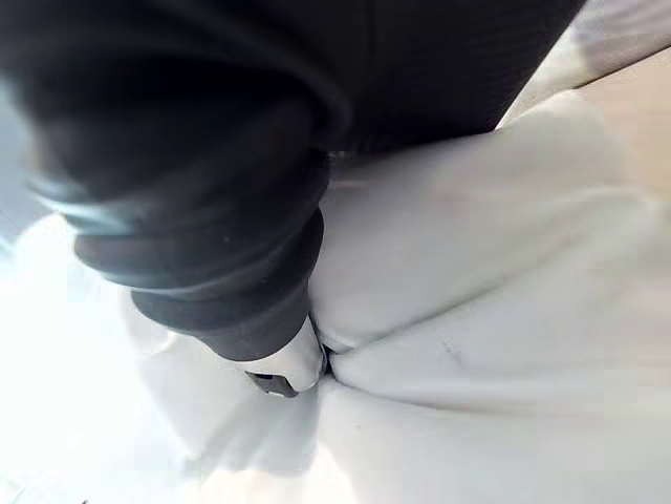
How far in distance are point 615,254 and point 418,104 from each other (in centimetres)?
7.6

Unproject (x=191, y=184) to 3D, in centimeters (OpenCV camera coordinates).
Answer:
(-1.9, -1.1, 4.4)

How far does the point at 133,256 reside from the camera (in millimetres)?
63

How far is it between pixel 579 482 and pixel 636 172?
3.71 inches

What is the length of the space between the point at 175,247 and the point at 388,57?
0.182 feet

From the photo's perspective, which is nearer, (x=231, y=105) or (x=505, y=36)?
(x=231, y=105)

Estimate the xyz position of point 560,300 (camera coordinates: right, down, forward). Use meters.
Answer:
(0.070, 0.011, 0.094)

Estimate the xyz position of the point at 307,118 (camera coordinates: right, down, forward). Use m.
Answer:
(-0.004, -0.025, 0.053)

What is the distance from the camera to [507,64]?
3.07 inches

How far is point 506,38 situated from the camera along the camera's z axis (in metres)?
0.07

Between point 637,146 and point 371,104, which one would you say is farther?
point 637,146

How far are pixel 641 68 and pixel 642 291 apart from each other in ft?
0.31

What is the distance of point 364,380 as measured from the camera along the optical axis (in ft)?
0.29

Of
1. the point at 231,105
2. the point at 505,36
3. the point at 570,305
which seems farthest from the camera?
the point at 570,305

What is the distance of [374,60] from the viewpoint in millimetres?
63

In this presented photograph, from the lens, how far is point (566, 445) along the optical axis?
0.08 meters

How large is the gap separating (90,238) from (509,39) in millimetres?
102

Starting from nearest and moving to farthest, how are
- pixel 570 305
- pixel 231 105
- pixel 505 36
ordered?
pixel 231 105
pixel 505 36
pixel 570 305

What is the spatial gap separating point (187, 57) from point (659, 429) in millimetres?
125

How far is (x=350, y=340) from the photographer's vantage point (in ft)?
0.29

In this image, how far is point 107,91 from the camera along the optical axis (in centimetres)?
3.3

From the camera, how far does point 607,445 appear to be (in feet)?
0.25

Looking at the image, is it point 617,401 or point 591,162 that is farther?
point 591,162
